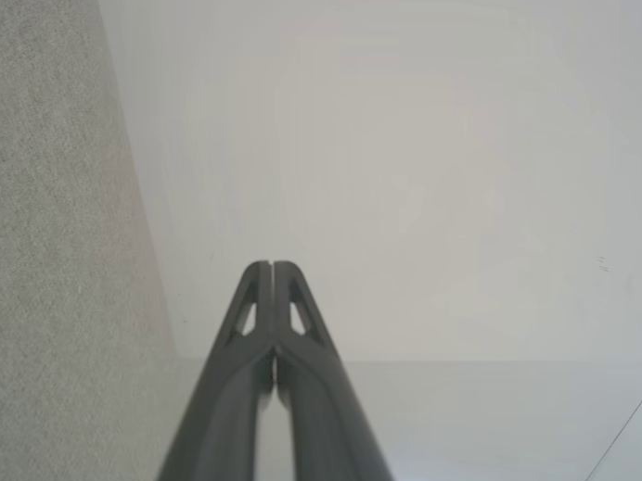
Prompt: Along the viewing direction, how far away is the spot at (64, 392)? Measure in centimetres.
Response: Around 25 cm.

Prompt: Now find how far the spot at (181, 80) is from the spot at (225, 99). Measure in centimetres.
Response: Around 4 cm.

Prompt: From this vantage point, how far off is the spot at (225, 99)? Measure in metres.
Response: Around 0.40 m.

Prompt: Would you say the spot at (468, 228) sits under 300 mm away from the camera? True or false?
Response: False.

